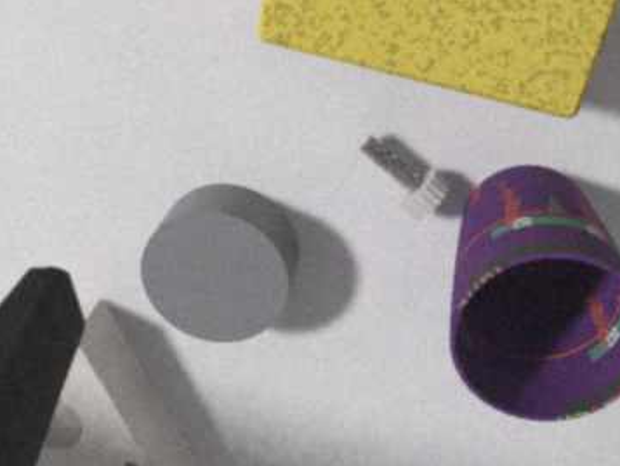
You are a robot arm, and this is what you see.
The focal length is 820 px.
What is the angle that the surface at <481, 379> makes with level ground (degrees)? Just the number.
88
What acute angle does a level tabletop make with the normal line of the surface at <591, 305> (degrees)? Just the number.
4
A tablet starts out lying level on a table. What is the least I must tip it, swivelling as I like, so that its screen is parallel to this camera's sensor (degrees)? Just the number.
28
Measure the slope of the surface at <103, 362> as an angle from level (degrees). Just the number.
89
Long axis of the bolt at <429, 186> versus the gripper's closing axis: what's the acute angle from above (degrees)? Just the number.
42
